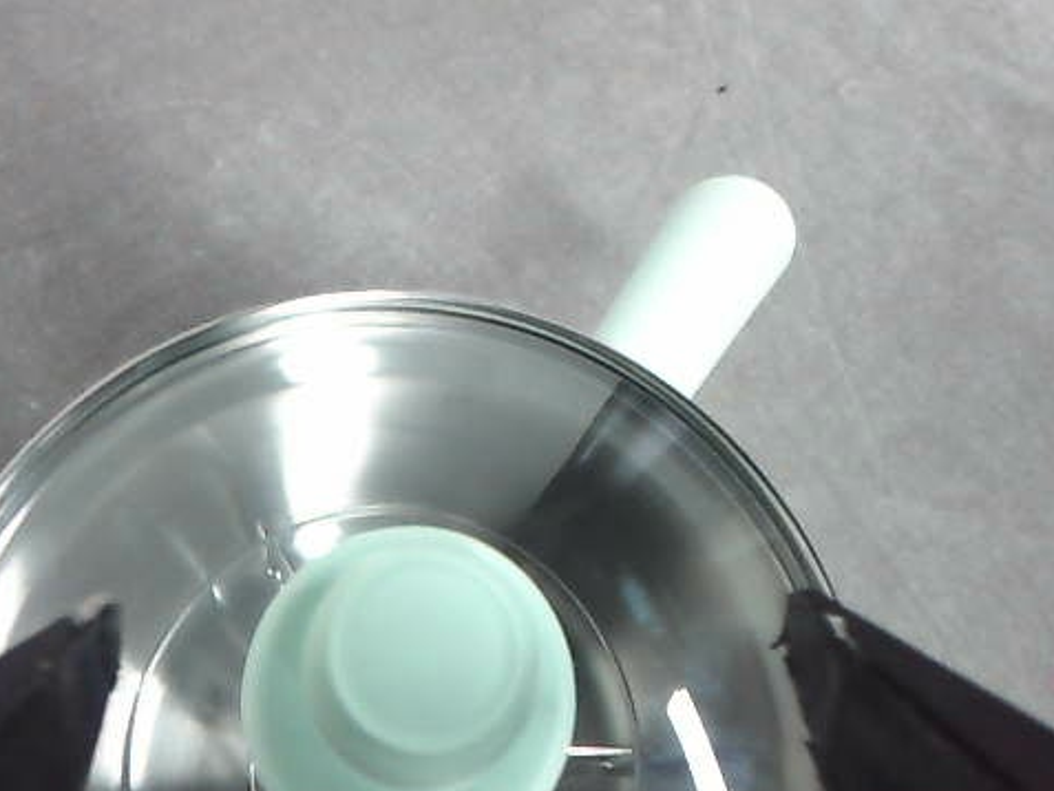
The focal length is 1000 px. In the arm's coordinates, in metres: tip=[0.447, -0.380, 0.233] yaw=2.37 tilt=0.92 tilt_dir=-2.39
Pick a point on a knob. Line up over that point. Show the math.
Knob: pixel (409, 694)
Where the gripper would land: (458, 644)
Error right in the picture ≈ -0.006 m
Error up in the picture ≈ -0.006 m
Picture right, in the arm's axes = (cos(yaw), sin(yaw)) = (cos(2.37), sin(2.37)) = (-0.717, 0.697)
Picture up, in the arm's axes = (-sin(yaw), cos(yaw)) = (-0.697, -0.717)
Move = error right · picture right + error up · picture up = -0.006 · (-0.717, 0.697) + (-0.006) · (-0.697, -0.717) = (0.008, 0.000) m
Goal = tip + move = (0.447, -0.380) + (0.008, 0.000) = (0.455, -0.380) m
Distance to move = √(0.008² + 0.000²) = 0.008 m
Lined up before the move (within 0.02 m)? 0.008 < 0.02, so yes
